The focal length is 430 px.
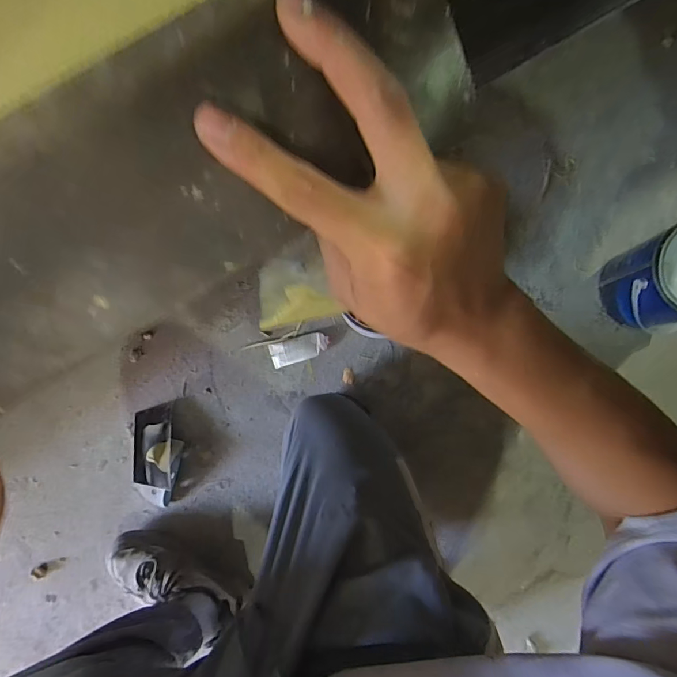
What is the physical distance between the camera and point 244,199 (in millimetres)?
188

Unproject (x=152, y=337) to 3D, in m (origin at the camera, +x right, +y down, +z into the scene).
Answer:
(-0.331, 0.003, 0.794)

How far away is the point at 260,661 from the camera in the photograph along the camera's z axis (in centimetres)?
43.9

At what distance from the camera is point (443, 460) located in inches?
29.49

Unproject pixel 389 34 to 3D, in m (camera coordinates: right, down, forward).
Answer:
(0.021, -0.121, 0.179)

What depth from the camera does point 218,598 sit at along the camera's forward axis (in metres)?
0.664

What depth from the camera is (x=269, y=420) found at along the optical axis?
773 millimetres

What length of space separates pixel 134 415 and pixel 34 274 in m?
0.672

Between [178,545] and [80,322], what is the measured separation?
69.4 centimetres

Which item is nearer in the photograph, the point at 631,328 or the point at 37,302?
the point at 37,302

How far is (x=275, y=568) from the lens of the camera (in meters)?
0.502

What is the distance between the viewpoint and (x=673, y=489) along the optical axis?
0.252m

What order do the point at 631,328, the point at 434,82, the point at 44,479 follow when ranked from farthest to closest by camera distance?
the point at 44,479 → the point at 631,328 → the point at 434,82

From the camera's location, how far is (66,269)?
184 mm

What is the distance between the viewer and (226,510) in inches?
30.02

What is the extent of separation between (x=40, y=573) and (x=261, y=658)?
534 mm

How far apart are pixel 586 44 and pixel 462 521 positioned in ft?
2.819

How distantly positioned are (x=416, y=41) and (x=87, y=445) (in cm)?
83.0

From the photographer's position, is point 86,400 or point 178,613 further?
point 86,400

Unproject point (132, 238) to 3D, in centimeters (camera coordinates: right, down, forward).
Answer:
(-8.4, -4.0, 18.5)

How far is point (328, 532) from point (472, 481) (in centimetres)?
34.9

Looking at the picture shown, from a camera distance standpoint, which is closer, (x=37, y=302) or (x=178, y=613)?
(x=37, y=302)

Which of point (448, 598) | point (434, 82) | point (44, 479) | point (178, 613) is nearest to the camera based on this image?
point (434, 82)
